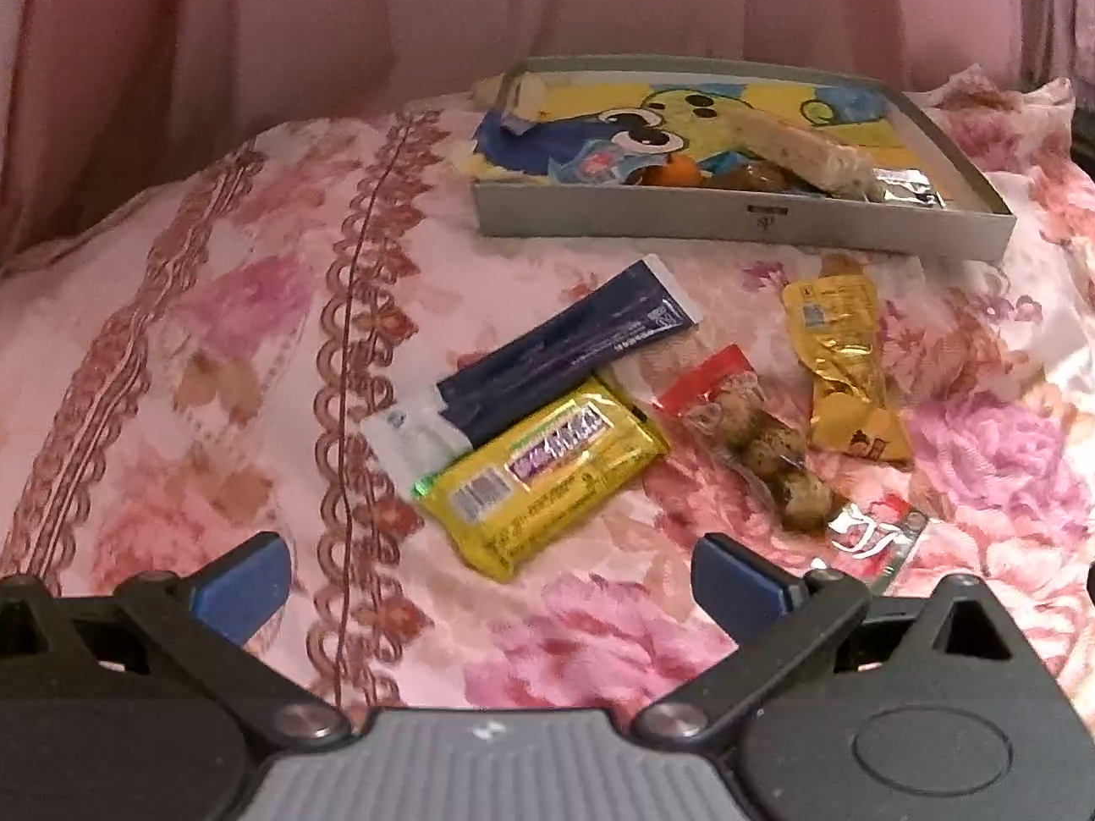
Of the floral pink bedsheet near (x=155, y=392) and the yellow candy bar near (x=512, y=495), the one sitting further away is the floral pink bedsheet.
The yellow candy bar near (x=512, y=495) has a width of 50 millimetres.
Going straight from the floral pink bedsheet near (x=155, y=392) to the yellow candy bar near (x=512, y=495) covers 210 millimetres.
